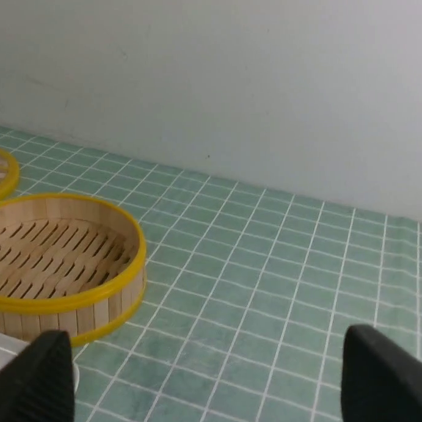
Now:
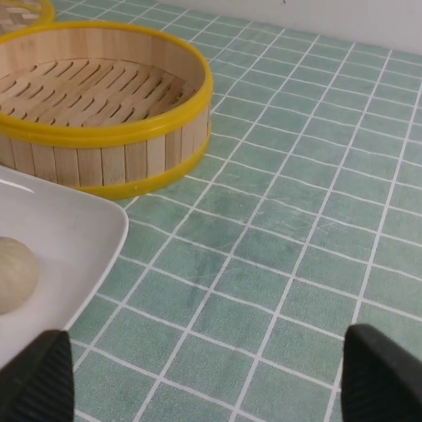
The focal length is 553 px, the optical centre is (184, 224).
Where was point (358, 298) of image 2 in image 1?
out of view
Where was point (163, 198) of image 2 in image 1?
[108, 344]
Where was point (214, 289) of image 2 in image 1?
out of view
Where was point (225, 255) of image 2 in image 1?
[155, 393]
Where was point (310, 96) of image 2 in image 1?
[227, 242]
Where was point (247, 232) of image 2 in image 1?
[172, 371]
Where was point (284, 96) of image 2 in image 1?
[207, 243]
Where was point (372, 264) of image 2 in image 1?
[266, 395]
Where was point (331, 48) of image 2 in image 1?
[247, 195]
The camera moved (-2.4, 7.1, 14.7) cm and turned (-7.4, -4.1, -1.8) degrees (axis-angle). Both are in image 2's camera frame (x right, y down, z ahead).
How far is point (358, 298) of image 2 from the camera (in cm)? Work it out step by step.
Match in image 1: out of view, so can't triangulate
Depth ≈ 38.6 cm
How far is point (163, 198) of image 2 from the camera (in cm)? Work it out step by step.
Match in image 1: (108, 344)
Lens distortion: small
With the camera's turn undone = (108, 344) rotated by (7.4, 4.1, 1.8) degrees = (147, 268)
Shift in y = 268 - 198 = 70 px
Pixels from centre = 268 - 224 = 44 px
Depth = (focal length · move down - pixels from centre · move ahead) / shift = (553 · 7.1 - 44 · 14.7) / 70 = (3926.3 - 646.8) / 70 = 3279.5 / 70 = 46.9 cm
